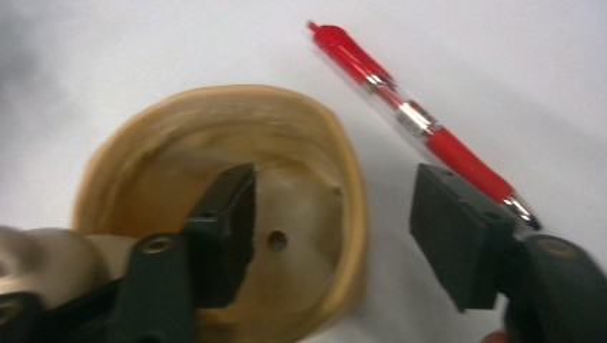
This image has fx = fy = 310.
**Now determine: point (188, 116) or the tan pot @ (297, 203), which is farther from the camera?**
The tan pot @ (297, 203)

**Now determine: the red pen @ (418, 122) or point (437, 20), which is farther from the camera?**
Point (437, 20)

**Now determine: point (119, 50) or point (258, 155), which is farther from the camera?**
Point (119, 50)

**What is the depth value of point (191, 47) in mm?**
202 millimetres

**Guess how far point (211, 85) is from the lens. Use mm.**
189 millimetres

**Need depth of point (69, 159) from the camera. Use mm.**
194 millimetres

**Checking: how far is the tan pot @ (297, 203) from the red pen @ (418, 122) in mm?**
68 millimetres

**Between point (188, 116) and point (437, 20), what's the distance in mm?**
147 millimetres

